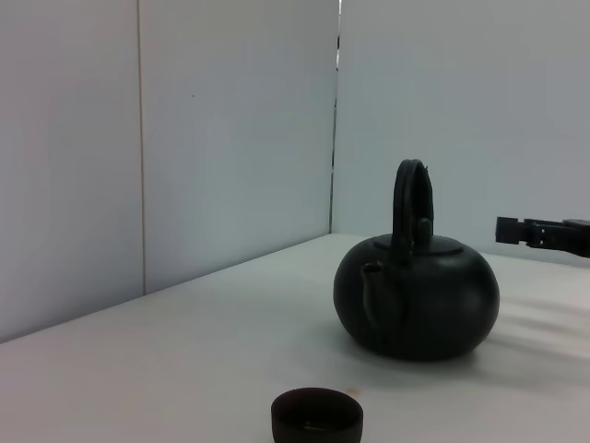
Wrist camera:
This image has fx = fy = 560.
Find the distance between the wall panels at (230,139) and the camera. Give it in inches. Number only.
27.3

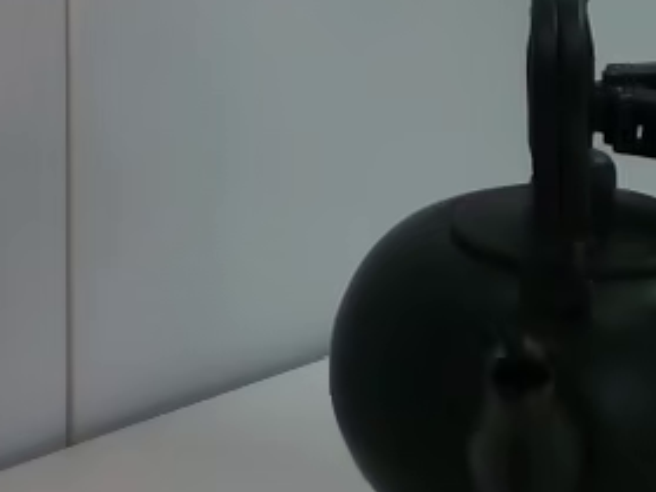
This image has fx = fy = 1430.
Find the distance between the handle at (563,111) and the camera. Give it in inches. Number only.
13.6

